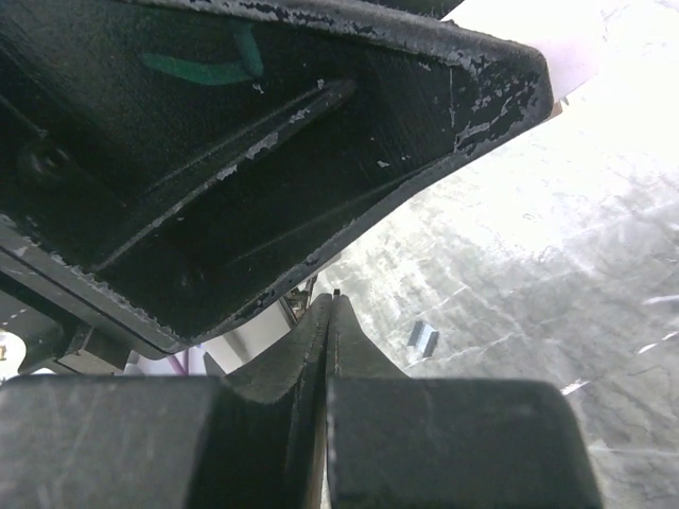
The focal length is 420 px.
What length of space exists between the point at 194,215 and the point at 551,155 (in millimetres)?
170

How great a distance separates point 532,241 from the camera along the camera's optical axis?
0.634ft

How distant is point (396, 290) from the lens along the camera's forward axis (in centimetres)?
25.7

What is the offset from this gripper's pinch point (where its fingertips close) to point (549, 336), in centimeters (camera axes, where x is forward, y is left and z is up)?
(3.4, -9.4, -1.9)

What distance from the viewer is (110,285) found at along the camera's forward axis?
0.07m

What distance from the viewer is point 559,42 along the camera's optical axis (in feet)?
0.23

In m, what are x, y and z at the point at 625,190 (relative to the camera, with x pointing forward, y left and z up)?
(0.165, -0.111, 0.025)

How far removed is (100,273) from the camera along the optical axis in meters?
0.07

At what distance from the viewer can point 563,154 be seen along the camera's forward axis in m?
0.19

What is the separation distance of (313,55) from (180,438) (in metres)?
0.05

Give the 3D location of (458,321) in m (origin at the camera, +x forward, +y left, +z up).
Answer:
(0.220, -0.059, -0.037)

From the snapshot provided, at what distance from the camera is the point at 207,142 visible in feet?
0.22

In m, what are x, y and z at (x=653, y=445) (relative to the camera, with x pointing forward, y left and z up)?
(0.150, -0.111, -0.070)

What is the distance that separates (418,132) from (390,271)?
19.4 cm

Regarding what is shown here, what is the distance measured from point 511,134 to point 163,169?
0.06 meters

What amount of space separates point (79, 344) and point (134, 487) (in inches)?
2.26

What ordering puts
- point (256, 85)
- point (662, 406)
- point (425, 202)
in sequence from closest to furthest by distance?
point (256, 85), point (662, 406), point (425, 202)

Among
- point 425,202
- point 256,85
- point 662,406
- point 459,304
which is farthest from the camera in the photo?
point 425,202

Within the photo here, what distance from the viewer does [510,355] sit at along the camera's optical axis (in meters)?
0.20

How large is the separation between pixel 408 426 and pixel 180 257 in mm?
65

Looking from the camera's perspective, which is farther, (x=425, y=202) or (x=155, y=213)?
(x=425, y=202)

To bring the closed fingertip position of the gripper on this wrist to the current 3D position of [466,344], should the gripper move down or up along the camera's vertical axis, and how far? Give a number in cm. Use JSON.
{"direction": "down", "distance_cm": 2.9}

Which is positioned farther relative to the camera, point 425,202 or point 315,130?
point 425,202

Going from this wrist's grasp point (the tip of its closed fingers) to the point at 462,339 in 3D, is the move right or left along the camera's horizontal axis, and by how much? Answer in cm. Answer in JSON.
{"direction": "right", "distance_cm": 6.5}

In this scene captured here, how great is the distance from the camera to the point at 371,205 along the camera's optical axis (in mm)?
77

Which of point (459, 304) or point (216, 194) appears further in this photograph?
point (459, 304)

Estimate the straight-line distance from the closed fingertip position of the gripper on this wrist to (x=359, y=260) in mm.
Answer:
138
